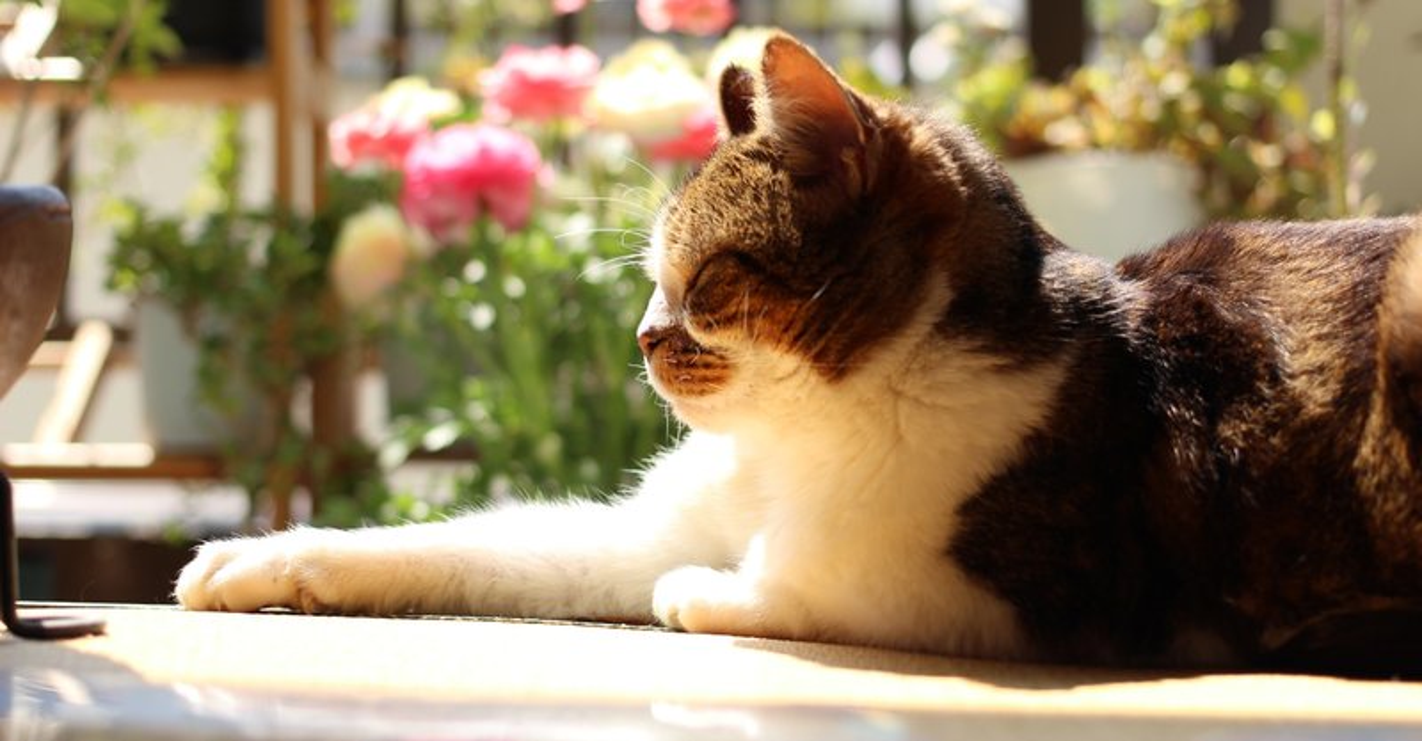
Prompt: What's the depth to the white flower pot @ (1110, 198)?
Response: Approx. 1.56 meters.

